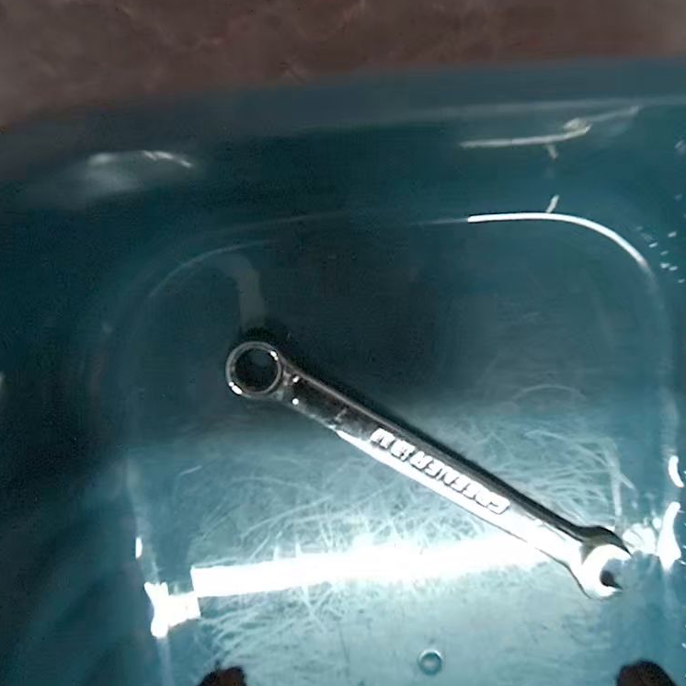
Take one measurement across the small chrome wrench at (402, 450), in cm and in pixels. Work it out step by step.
Actual size ~ 11.1 cm
Edge pixels: (231, 353), (617, 573)
Size in pixels = sqrt((617 - 231)**2 + (573 - 353)**2) = 444 px
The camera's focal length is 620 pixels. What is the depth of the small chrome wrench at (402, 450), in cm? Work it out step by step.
Distance from the camera = focal length * actual size / size in pixels = 620 * 11.1 / 444 = 15.5 cm
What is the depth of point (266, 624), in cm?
15.4
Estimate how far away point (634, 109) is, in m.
0.080
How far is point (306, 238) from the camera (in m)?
0.138
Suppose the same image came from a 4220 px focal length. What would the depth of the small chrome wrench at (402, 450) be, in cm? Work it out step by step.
Distance from the camera = focal length * actual size / size in pixels = 4220 * 11.1 / 444 = 105.5 cm
